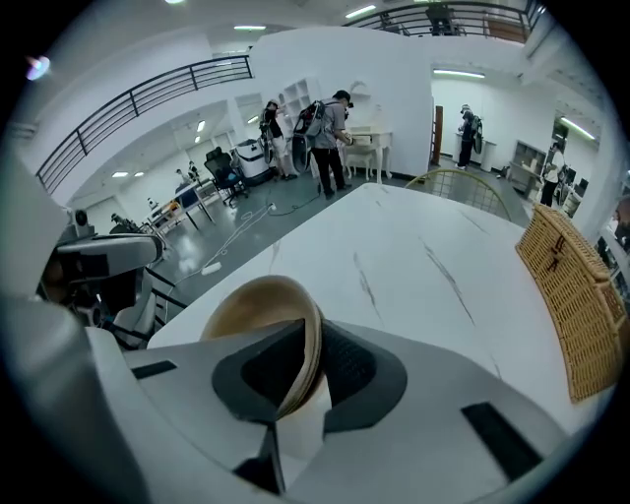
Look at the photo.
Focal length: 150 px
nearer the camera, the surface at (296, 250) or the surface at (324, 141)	The surface at (296, 250).
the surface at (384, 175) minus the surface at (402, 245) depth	203 centimeters.
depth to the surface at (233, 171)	265 centimeters.
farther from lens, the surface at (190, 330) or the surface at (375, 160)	The surface at (375, 160).
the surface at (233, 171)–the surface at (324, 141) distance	216 centimeters.
